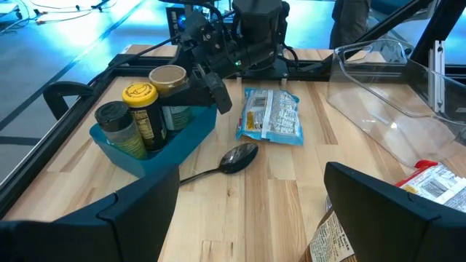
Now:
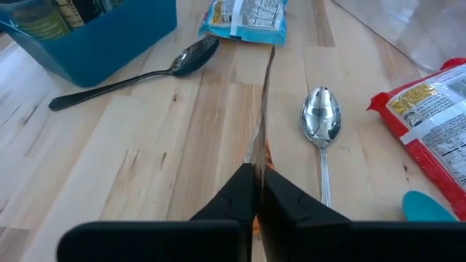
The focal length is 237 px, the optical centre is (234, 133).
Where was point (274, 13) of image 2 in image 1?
[293, 122]
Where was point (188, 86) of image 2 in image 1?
[236, 182]
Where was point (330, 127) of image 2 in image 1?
hidden
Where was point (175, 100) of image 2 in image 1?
[229, 195]
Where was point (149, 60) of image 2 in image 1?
[200, 158]
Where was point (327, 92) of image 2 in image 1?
hidden
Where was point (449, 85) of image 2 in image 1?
[424, 186]
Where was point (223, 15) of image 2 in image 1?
[255, 124]
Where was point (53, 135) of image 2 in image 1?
hidden
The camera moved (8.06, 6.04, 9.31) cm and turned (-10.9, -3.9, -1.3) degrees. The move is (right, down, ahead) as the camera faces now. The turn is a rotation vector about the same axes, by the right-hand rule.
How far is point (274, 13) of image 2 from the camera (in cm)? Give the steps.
Same point in image 1: (293, 122)
Lens distortion: small
Without the rotation = (293, 122) rotated by (10.9, 3.9, 1.3) degrees = (313, 77)
Shift in y = 77 - 13 = 64 px
Pixels from centre = 77 - 133 = -56 px
Depth = (focal length × move down - pixels from centre × move ahead) / shift = (237 × 6.04 - (-56) × 9.31) / 64 = (1431.48 - (-521.36)) / 64 = 1952.84 / 64 = 30.5 cm
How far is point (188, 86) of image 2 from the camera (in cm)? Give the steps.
Same point in image 1: (236, 182)
Lens distortion: small
Without the rotation = (236, 182) rotated by (10.9, 3.9, 1.3) degrees = (251, 137)
Shift in x = 251 - 188 = 63 px
Pixels from centre = 251 - 234 = 17 px
Depth = (focal length × move right - pixels from centre × move ahead) / shift = (237 × 8.06 - 17 × 9.31) / 63 = (1910.22 - 158.27) / 63 = 1751.95 / 63 = 27.8 cm
